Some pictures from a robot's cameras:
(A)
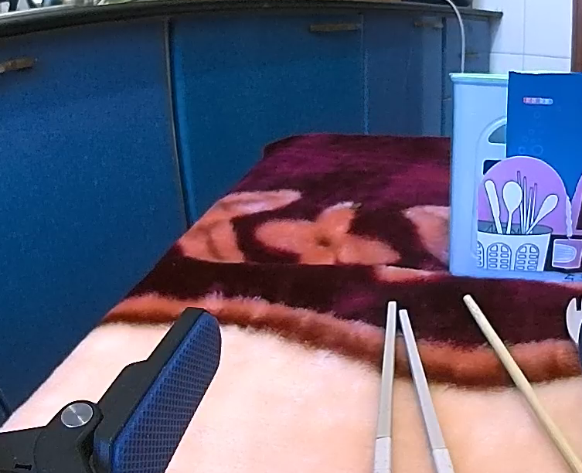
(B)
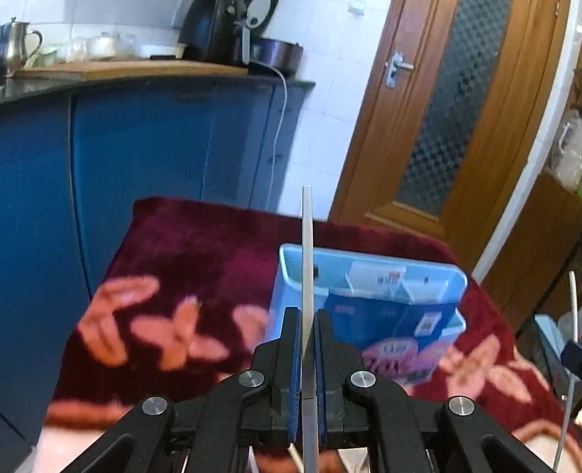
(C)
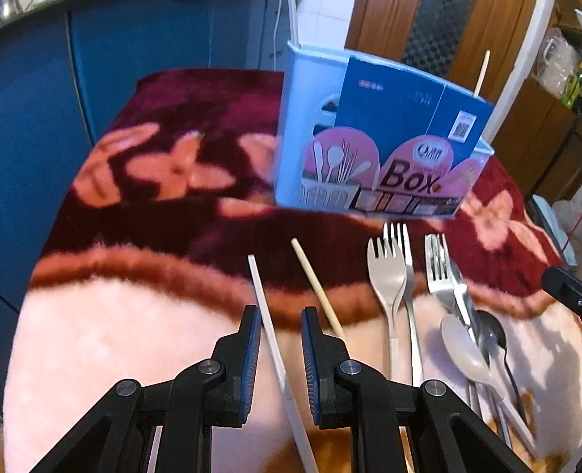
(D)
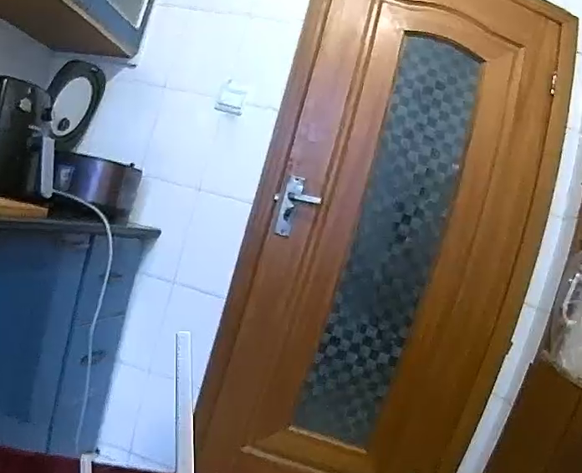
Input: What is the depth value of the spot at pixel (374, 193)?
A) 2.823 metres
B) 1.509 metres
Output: B) 1.509 metres
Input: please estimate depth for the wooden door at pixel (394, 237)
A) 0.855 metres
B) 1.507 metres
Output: B) 1.507 metres
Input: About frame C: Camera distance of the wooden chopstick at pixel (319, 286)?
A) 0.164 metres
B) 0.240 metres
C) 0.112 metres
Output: A) 0.164 metres
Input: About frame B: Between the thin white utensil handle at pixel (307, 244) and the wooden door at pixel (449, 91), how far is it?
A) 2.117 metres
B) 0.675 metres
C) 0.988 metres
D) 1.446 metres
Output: D) 1.446 metres
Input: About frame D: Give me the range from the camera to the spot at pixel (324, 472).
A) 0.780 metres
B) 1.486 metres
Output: B) 1.486 metres
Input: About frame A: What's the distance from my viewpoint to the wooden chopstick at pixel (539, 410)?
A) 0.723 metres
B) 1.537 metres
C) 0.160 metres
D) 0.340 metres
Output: C) 0.160 metres
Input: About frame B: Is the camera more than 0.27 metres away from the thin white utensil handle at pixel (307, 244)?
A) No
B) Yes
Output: A) No
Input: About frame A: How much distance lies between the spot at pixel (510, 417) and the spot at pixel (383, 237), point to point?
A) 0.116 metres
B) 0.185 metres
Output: B) 0.185 metres
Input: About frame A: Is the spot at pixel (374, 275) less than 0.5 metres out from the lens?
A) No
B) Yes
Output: B) Yes
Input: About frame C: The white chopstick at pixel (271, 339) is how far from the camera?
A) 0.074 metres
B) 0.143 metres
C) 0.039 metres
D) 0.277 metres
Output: B) 0.143 metres
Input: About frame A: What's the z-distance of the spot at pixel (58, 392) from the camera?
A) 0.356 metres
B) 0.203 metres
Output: B) 0.203 metres
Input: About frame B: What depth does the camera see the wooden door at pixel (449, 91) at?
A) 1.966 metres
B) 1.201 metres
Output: B) 1.201 metres
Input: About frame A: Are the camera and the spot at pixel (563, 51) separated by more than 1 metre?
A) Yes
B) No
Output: A) Yes
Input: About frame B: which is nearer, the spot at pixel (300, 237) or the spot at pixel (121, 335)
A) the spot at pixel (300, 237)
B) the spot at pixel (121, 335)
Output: B) the spot at pixel (121, 335)
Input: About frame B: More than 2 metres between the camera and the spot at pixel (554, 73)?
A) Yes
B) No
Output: B) No
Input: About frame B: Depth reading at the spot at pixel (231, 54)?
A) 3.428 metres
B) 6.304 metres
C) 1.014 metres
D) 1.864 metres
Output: C) 1.014 metres
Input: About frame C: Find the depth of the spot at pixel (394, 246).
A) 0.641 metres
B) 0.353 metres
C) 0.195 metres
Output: C) 0.195 metres
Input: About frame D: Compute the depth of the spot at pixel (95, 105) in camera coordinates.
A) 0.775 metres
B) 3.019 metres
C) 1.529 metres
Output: C) 1.529 metres
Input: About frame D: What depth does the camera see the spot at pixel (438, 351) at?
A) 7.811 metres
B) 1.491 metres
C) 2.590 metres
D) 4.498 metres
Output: B) 1.491 metres
